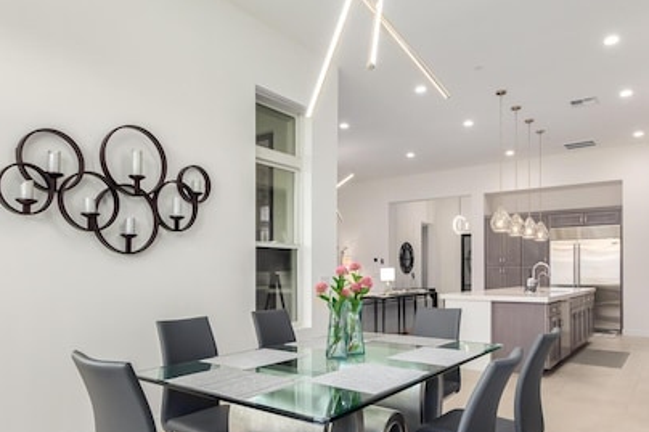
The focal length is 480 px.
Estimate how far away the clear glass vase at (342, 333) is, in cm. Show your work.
Edge pixels: (345, 300), (345, 358)
True size ≈ 30.5 cm
Size in the image = 358 - 300 = 58 px
Distance from the camera = focal length * true size / size in the image = 480 * 30.5 / 58 = 252.4 cm
